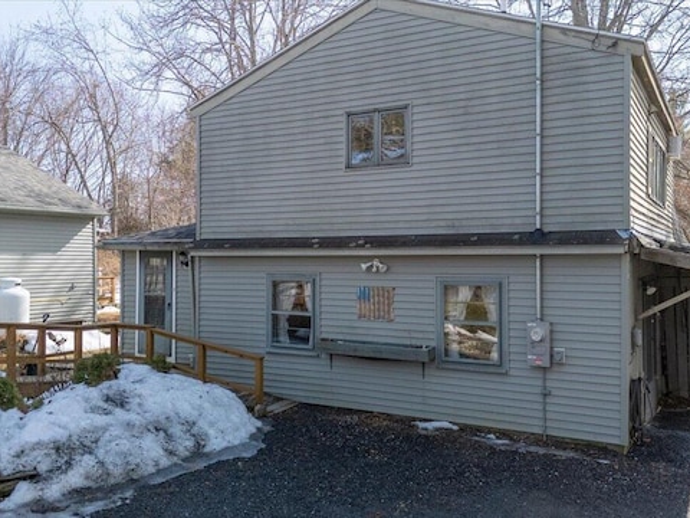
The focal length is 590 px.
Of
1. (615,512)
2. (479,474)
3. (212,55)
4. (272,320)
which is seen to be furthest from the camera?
(212,55)

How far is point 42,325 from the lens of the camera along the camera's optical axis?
7.86 meters

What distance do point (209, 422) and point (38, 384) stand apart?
2.68 meters

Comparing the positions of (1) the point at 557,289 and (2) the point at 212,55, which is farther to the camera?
(2) the point at 212,55

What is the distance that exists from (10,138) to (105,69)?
5773 mm

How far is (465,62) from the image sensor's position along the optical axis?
7.87 metres

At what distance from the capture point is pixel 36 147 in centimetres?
2897

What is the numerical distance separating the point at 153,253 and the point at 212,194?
6.44 feet

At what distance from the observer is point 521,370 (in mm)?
7425

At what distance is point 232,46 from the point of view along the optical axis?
2164cm

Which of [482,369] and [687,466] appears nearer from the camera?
[687,466]

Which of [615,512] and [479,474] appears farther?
[479,474]

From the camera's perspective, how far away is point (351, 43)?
8704mm

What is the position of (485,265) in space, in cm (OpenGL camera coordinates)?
(182, -8, -767)

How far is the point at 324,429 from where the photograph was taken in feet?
25.3

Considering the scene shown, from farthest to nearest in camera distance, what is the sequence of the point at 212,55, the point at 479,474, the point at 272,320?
the point at 212,55 → the point at 272,320 → the point at 479,474

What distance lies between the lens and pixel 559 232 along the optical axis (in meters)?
7.18

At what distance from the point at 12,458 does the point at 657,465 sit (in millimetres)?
6692

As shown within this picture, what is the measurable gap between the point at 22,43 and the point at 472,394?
93.9 ft

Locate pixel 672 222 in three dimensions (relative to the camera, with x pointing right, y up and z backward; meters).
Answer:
(6.47, 0.73, -11.70)

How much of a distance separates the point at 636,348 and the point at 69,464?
6.59m

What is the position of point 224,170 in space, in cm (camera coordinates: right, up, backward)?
(-198, 146, -973)

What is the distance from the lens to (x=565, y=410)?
716cm
